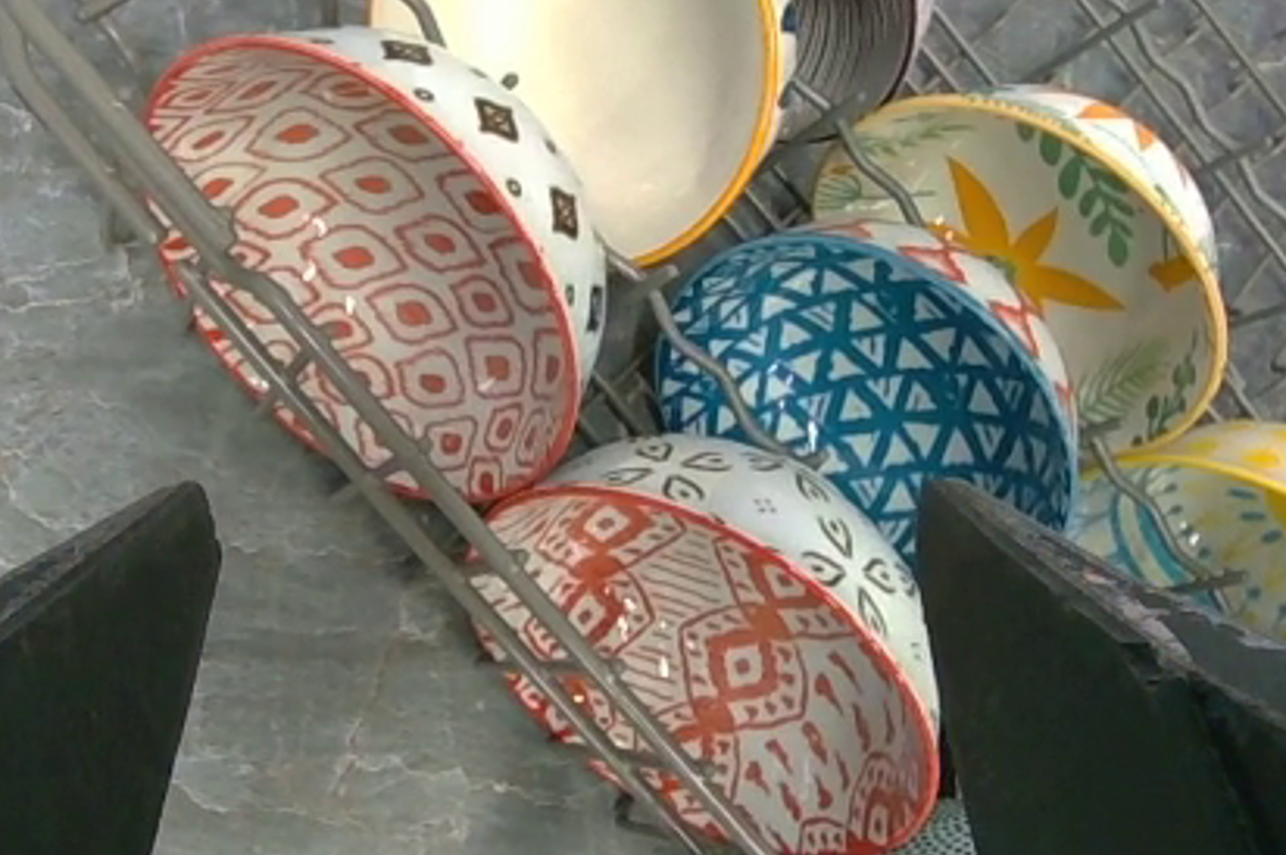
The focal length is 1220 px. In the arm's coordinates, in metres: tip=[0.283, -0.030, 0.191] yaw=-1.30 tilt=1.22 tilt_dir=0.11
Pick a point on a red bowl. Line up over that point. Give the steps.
Red bowl: pixel (385, 248)
Spot straight below the gripper: (275, 626)
Error right in the picture ≈ 0.016 m
Error up in the picture ≈ 0.093 m
Picture right, in the arm's axes = (cos(yaw), sin(yaw)) = (cos(-1.30), sin(-1.30)) = (0.267, -0.964)
Picture up, in the arm's axes = (-sin(yaw), cos(yaw)) = (0.964, 0.267)
Move = error right × picture right + error up × picture up = 0.016 × (0.267, -0.964) + 0.093 × (0.964, 0.267) = (0.094, 0.009) m
Goal = tip + move = (0.283, -0.030) + (0.094, 0.009) = (0.377, -0.021) m
Distance to move = √(0.094² + 0.009²) = 0.094 m
Lined up before the move (within 0.02 m)? 0.094 ≥ 0.02, so no
